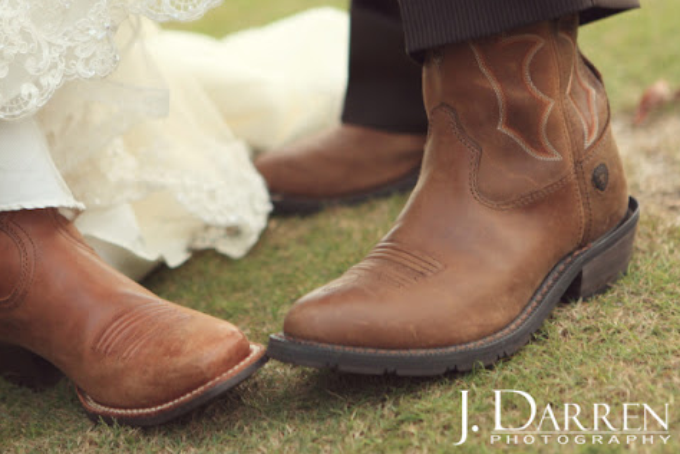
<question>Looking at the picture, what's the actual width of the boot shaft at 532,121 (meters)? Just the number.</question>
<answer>0.122</answer>
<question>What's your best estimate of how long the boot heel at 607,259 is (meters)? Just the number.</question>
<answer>0.083</answer>
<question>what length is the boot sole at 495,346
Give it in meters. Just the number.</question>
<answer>0.271</answer>
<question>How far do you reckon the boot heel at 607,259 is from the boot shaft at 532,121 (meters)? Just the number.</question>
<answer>0.129</answer>
